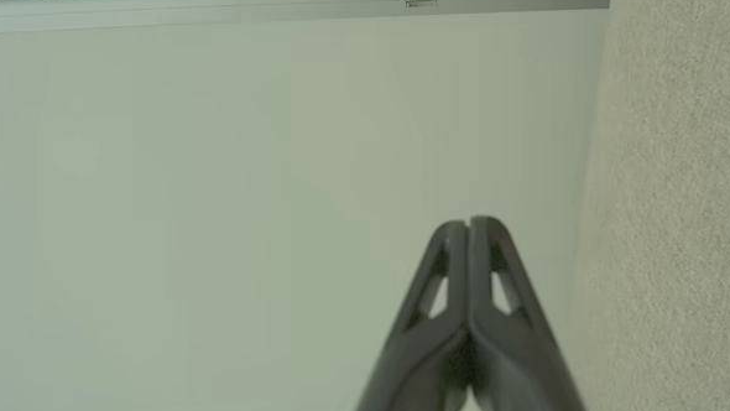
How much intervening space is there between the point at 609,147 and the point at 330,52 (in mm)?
425

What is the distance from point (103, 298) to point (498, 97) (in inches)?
24.58

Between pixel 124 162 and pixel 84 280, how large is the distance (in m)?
0.205

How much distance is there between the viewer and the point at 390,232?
2.784 ft

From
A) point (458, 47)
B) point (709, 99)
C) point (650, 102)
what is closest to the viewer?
point (709, 99)

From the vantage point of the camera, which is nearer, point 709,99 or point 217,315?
point 709,99

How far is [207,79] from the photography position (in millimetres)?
749

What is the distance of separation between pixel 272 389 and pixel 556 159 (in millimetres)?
579

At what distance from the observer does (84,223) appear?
0.857 m

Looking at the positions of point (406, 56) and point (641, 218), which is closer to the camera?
point (641, 218)

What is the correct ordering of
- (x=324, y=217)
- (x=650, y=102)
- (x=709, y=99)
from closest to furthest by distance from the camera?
(x=709, y=99), (x=650, y=102), (x=324, y=217)

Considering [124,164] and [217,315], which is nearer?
[124,164]

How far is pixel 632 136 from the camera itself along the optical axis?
0.320m

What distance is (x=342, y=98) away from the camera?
750mm

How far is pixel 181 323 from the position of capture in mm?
941

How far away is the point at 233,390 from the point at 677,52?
0.907 m

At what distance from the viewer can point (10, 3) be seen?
28.31 inches

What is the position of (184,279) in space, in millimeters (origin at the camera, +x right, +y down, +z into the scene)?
(-249, 105, 900)

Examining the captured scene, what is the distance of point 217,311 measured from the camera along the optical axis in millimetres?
928

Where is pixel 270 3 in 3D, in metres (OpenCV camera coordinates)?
(-0.104, -0.227, 0.698)

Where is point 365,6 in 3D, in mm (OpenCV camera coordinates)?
(2, -225, 692)

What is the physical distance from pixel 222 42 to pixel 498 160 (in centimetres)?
36.6

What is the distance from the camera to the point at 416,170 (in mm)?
797
